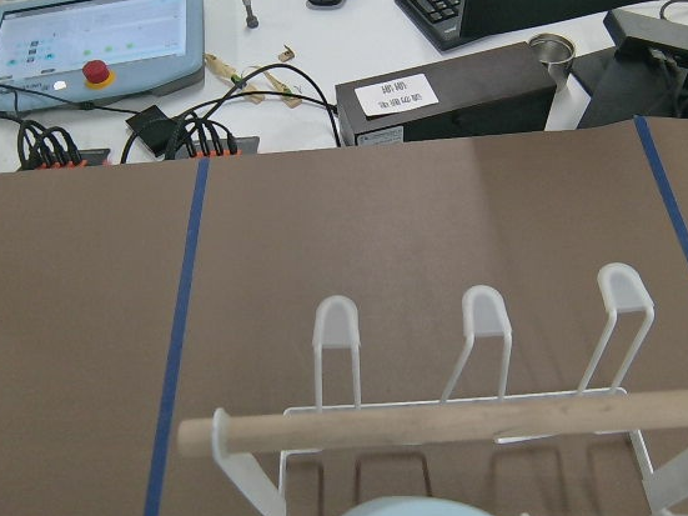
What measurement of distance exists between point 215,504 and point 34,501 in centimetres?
11.9

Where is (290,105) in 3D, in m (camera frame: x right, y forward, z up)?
(-0.066, 0.714, 0.189)

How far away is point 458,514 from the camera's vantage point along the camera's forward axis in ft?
0.75

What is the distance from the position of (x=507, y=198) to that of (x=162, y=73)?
0.47m

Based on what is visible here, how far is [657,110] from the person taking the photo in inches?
24.11

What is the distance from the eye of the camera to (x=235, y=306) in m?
0.45

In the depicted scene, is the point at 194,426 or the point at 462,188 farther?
the point at 462,188

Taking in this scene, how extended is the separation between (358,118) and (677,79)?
36.2 cm

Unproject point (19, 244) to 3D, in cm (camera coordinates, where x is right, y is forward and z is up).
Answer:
(-27.4, 49.7, 1.2)

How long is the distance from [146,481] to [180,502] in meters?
0.03

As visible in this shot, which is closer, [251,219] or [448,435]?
[448,435]

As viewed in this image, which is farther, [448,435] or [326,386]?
[326,386]

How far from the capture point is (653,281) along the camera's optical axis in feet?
1.41

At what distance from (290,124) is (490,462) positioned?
46.7 centimetres

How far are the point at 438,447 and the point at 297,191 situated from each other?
24.5 cm

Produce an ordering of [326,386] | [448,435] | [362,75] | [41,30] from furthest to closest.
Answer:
[41,30]
[362,75]
[326,386]
[448,435]

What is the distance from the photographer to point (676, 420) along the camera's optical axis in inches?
8.17

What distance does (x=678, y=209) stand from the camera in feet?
1.52

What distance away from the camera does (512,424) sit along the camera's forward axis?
0.21m

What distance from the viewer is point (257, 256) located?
47.1 cm

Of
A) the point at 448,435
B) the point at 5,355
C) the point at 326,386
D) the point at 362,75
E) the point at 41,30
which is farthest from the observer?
the point at 41,30

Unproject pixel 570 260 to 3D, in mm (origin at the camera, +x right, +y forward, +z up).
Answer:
(177, 447, -2)

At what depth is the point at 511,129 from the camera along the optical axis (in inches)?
25.16
